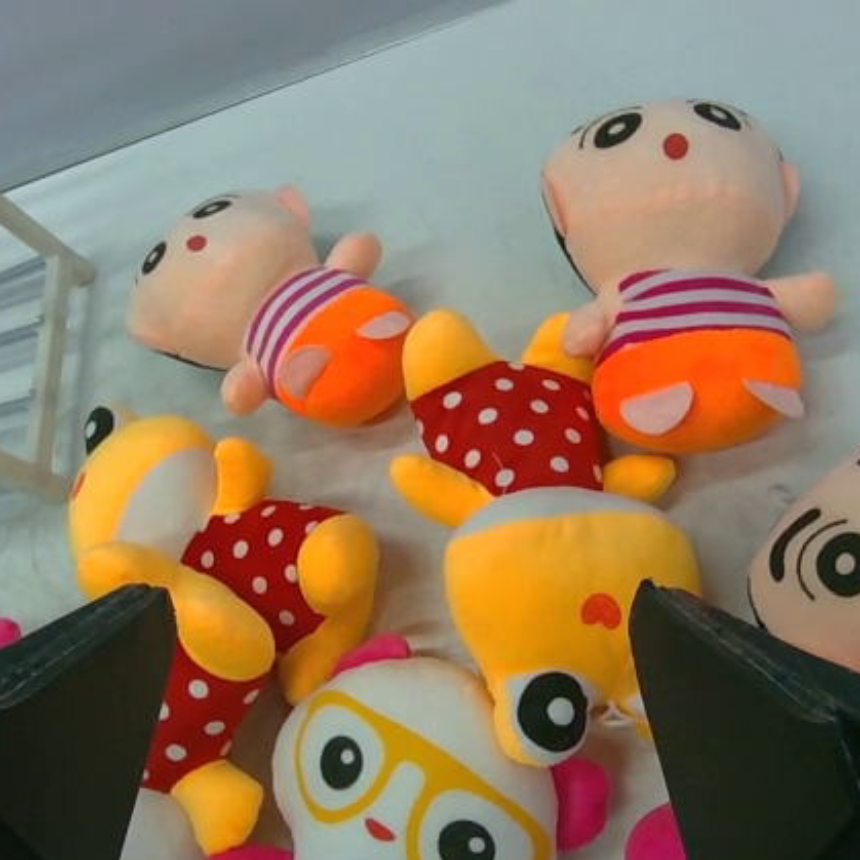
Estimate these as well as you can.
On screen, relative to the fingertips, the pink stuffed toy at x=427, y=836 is lower.
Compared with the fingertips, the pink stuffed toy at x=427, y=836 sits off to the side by 1.2 cm to the right.
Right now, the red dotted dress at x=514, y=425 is 21.6 cm from the gripper tips.
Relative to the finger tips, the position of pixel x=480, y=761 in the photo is lower.
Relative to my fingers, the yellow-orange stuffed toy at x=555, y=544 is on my right.
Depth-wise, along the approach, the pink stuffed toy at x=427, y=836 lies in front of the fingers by 1.0 cm.
